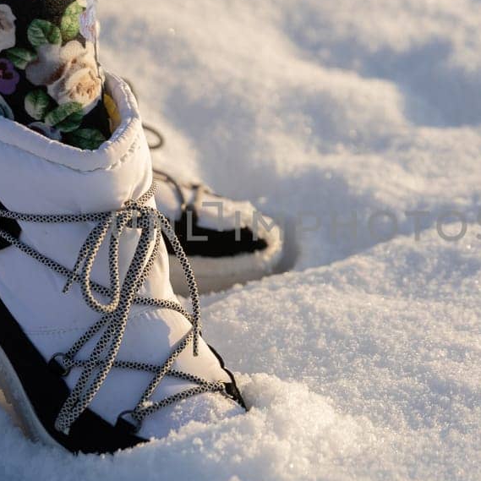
Query: From this vantage point, how far off is the boot shoelace @ (x=119, y=307)?
1. 14.8 in
2. 25.5 in
Result: 2.
